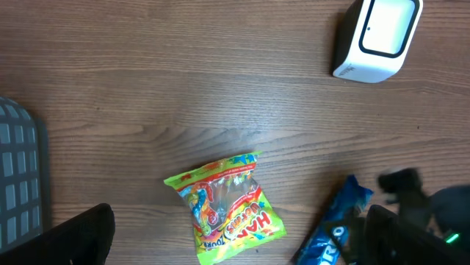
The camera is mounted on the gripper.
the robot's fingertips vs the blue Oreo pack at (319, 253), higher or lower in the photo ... higher
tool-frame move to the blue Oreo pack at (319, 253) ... right 130 mm, down 261 mm, forward 181 mm
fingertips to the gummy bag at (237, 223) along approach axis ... 184 mm
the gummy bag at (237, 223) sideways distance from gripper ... right 2 mm
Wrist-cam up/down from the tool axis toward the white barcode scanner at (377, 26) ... up
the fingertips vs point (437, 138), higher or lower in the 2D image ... lower
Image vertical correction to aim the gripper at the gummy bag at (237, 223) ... down
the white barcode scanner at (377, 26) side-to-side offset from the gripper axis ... right 204 mm
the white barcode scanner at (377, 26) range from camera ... 340 mm
